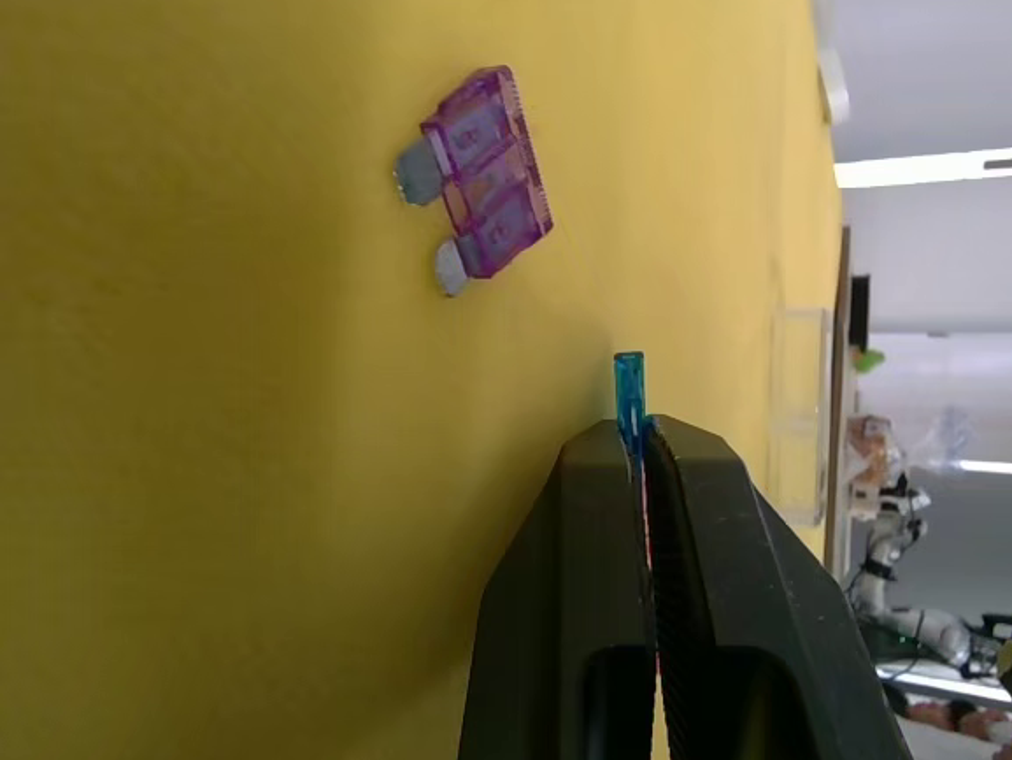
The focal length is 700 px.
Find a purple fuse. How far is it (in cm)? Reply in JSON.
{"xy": [479, 176], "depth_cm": 7.7}
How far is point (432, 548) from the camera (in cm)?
7.5
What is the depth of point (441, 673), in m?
0.077
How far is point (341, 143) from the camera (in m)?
0.062
